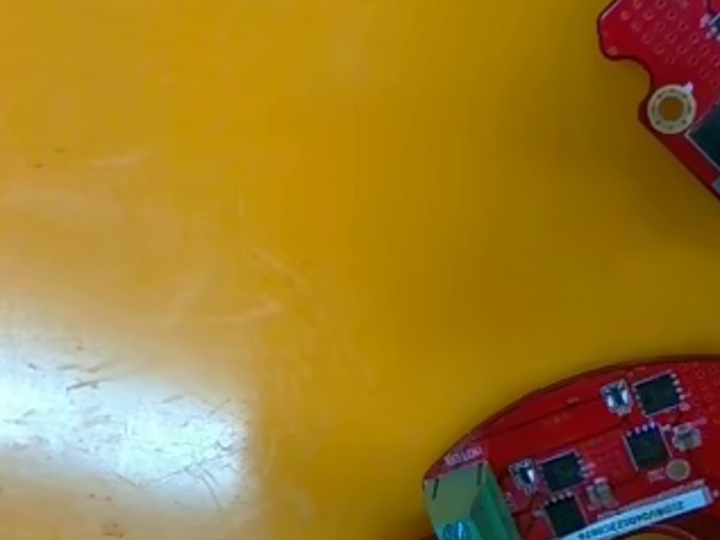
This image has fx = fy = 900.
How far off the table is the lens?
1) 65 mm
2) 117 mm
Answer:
2
